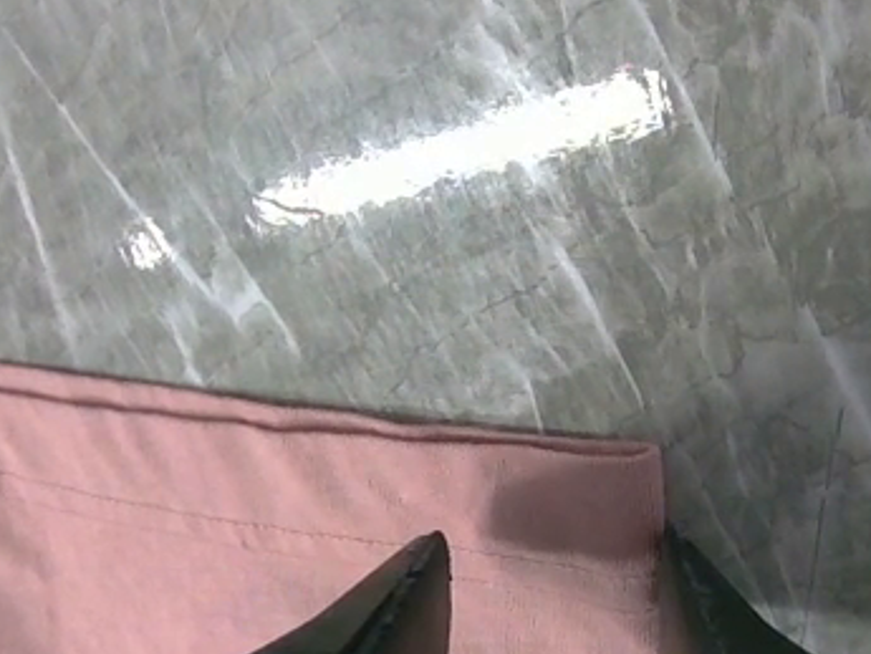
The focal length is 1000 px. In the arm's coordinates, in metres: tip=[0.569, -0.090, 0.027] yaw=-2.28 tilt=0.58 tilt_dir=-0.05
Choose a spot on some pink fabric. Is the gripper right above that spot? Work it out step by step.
Pink fabric: pixel (119, 534)
Spot straight below the gripper: (567, 536)
Offset right in the picture ≈ -0.097 m
Offset up in the picture ≈ -0.020 m
Picture right, in the arm's axes = (cos(yaw), sin(yaw)) = (cos(-2.28), sin(-2.28)) = (-0.651, -0.759)
Picture up, in the arm's axes = (-sin(yaw), cos(yaw)) = (0.759, -0.651)
Move = offset right × picture right + offset up × picture up = -0.097 × (-0.651, -0.759) + (-0.020) × (0.759, -0.651) = (0.048, 0.087) m
Target = tip + move = (0.569, -0.090) + (0.048, 0.087) = (0.617, -0.003) m
Distance to move = √(0.048² + 0.087²) = 0.099 m
Lined up (within 0.02 m)? 0.099 ≥ 0.02, so no
